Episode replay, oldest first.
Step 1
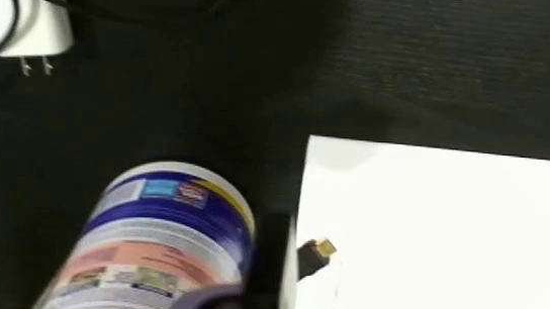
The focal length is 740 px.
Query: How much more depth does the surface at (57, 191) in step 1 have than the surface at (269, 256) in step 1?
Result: It's 37.4 cm farther away.
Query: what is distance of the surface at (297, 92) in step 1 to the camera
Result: 46.7 cm from the camera.
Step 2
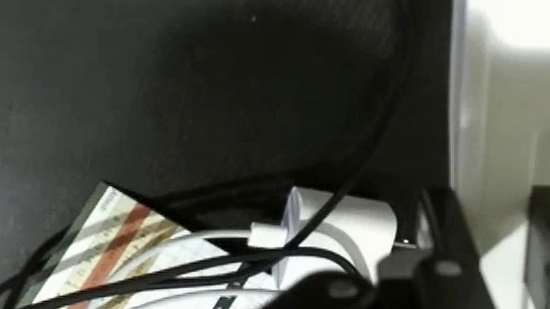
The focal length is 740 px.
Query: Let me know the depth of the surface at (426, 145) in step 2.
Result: Estimated at 32.1 cm.
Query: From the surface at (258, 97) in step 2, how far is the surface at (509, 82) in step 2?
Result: About 15.4 cm apart.
